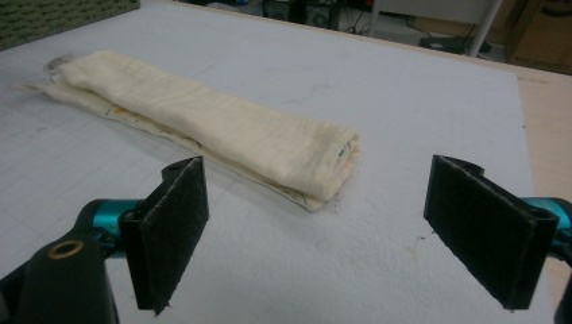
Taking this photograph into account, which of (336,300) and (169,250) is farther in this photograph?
(336,300)

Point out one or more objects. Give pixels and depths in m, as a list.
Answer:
- mat [377,257]: 0.172 m

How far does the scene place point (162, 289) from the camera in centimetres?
6.9

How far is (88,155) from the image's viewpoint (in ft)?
0.76

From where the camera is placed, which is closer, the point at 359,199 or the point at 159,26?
the point at 359,199

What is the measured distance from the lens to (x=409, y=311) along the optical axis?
15.0 centimetres

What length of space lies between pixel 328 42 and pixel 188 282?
36.1 centimetres

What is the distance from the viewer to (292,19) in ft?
5.43

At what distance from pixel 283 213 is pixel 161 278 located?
127mm

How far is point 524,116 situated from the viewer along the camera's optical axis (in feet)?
0.94

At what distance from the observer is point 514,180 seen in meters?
0.22

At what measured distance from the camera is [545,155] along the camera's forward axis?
0.800ft

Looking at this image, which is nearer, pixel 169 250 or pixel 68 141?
pixel 169 250

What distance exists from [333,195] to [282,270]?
0.188 ft

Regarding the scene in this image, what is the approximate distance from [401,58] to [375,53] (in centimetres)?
3.3

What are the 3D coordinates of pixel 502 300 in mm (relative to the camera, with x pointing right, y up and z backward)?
(52, -33, -70)

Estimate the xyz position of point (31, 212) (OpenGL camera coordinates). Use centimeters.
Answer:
(-16.5, -3.3, -19.0)

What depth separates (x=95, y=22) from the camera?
457mm
